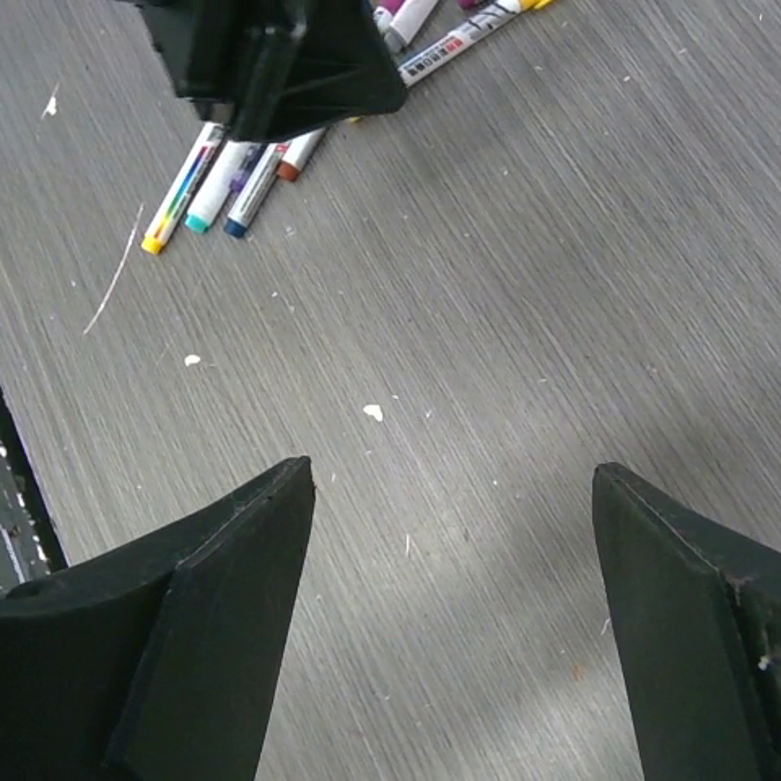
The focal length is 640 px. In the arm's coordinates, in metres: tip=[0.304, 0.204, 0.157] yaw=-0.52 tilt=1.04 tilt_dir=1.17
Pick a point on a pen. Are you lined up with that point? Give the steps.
Pen: pixel (196, 166)
Where the gripper would land if lowered straight down: (517, 485)
Error right in the image ≈ -0.169 m
Error up in the image ≈ 0.168 m
Image right, in the arm's axes = (cos(yaw), sin(yaw)) = (cos(-0.52), sin(-0.52)) = (0.868, -0.497)
Image up, in the arm's axes = (-sin(yaw), cos(yaw)) = (0.497, 0.868)
Move = error right · image right + error up · image up = -0.169 · (0.868, -0.497) + 0.168 · (0.497, 0.868) = (-0.063, 0.230) m
Goal = tip + move = (0.304, 0.204) + (-0.063, 0.230) = (0.241, 0.434) m
Length of the move = √((-0.063)² + 0.230²) = 0.238 m
Lined up (within 0.02 m)? 0.238 ≥ 0.02, so no
